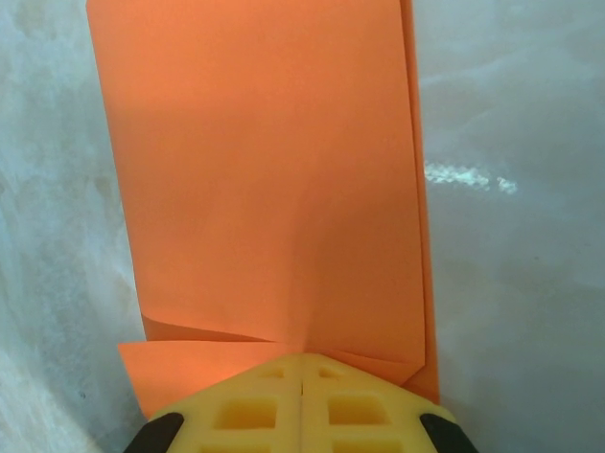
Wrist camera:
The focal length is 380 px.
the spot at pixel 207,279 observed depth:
11.0 cm.
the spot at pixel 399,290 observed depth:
7.6 cm.
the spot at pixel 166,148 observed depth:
11.1 cm.
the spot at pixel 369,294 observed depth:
8.1 cm.
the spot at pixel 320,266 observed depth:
8.7 cm.
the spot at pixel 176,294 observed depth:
11.9 cm.
